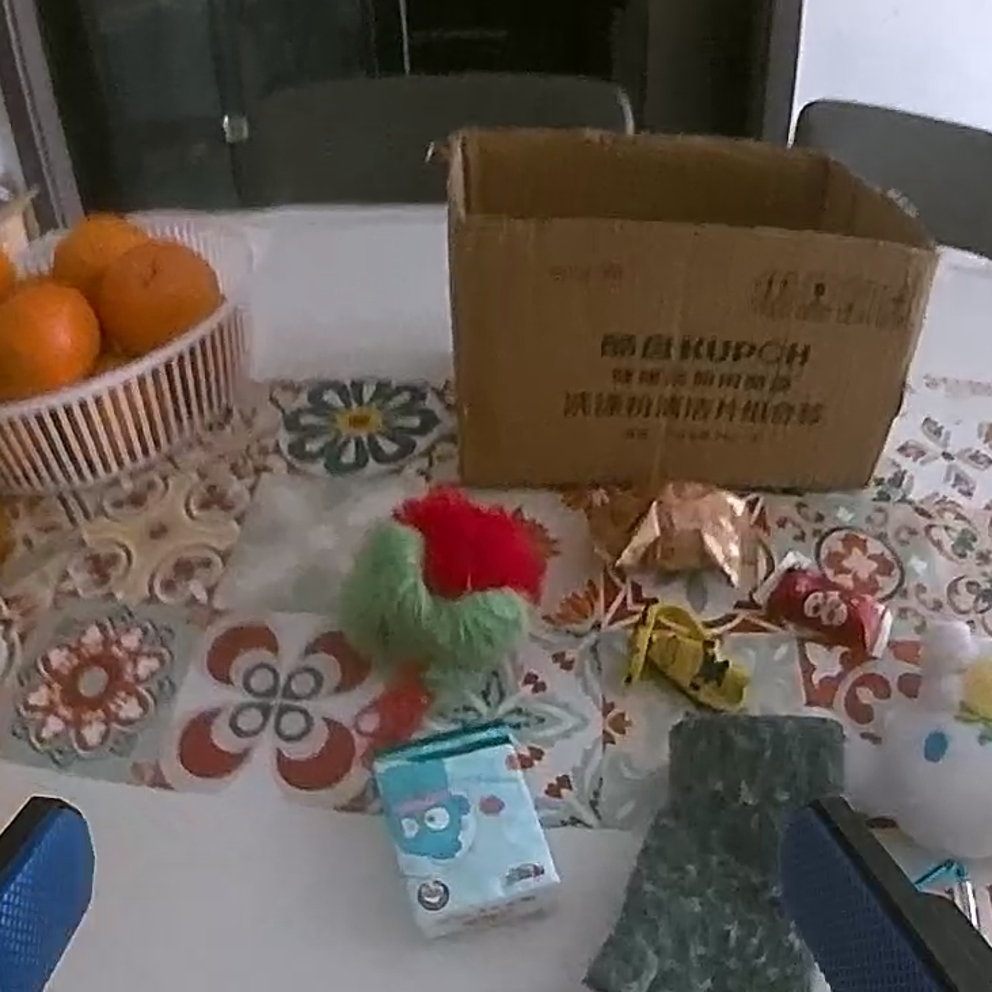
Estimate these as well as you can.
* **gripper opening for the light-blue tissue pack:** 5 centimetres.
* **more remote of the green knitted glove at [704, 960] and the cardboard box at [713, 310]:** The cardboard box.
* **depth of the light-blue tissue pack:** 28 centimetres.
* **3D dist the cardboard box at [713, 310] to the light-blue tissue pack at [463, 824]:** 25 centimetres.
